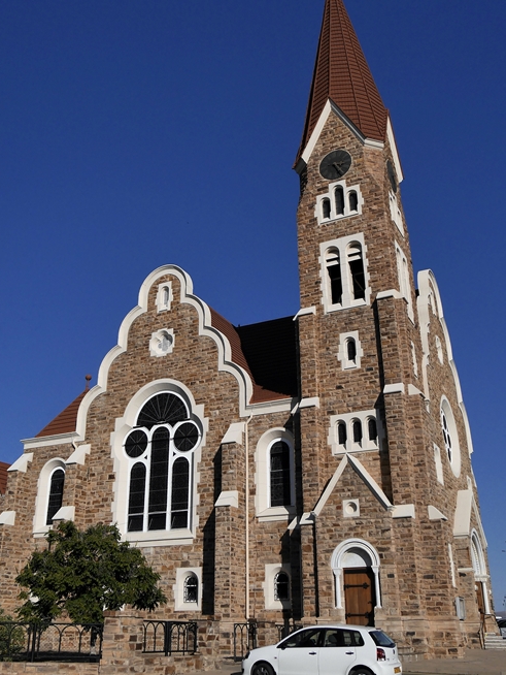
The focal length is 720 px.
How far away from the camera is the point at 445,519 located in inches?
900

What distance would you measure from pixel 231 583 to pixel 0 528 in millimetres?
11020

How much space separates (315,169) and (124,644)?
20.0 m

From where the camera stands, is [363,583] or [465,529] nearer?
[363,583]

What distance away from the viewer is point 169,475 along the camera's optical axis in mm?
28003

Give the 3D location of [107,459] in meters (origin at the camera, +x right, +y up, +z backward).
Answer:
(-5.84, -4.90, -29.16)

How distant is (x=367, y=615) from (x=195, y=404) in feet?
33.3

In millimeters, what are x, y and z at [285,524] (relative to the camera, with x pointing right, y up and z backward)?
(1114, -6345, -24929)

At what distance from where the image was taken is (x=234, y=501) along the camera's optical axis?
24927 millimetres

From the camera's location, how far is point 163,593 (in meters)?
24.5

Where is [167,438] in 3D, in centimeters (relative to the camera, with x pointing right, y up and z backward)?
(-337, -395, -2864)

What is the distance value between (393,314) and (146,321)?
10.9m

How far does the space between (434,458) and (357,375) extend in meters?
4.10

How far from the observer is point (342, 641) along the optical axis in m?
14.9

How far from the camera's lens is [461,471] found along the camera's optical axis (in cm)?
3022

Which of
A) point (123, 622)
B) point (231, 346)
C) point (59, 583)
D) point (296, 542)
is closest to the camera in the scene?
point (123, 622)

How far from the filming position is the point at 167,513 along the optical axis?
89.8 ft

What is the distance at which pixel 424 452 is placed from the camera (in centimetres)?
2327

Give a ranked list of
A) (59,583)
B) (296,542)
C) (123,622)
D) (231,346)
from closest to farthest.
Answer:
(123,622)
(59,583)
(296,542)
(231,346)

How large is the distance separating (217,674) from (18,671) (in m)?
4.70

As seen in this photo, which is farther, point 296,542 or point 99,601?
point 296,542

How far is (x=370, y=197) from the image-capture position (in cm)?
2781

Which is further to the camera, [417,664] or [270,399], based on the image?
[270,399]
